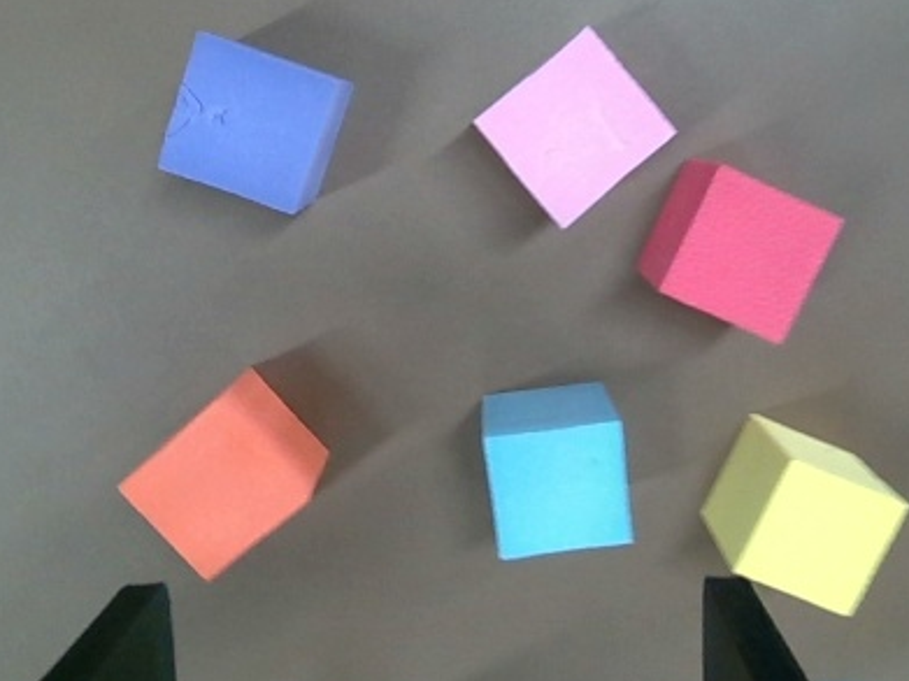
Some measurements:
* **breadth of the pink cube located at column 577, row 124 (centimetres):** 6.2
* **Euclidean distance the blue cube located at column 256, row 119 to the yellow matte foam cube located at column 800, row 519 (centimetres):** 29.7
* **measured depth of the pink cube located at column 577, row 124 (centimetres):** 37.6
